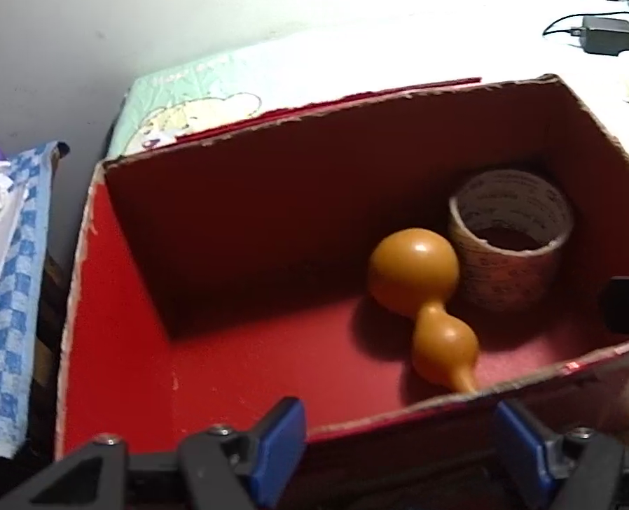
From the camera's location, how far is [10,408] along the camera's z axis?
1.252ft

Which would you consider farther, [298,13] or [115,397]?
[298,13]

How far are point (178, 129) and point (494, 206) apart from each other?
0.350 m

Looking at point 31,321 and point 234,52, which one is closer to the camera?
point 31,321

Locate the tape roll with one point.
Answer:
(509, 241)

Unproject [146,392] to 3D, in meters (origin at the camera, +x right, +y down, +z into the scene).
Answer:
(-0.102, 0.079, 0.291)

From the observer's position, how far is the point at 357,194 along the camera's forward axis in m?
0.338

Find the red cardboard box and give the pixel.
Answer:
(131,265)

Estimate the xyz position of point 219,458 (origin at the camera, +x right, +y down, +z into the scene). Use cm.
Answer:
(-1.9, 3.7, 9.1)

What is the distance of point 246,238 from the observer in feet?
1.158

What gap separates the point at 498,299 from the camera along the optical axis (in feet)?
1.054

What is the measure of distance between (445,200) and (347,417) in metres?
0.162

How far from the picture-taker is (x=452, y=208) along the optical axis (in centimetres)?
32.0

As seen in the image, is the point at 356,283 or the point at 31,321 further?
the point at 31,321

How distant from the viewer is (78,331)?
0.225m

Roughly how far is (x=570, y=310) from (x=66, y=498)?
32.3 centimetres

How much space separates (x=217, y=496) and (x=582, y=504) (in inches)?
2.26

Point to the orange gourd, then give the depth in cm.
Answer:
(425, 300), 30.7 cm

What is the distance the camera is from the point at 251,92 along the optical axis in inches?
22.51

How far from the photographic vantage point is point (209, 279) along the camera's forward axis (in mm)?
377
